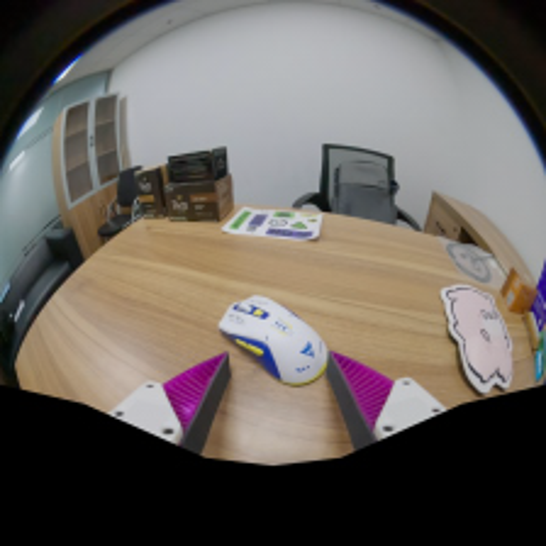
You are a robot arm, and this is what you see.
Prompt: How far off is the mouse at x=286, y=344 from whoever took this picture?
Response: 18.8 cm

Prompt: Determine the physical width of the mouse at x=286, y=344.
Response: 5.8 cm

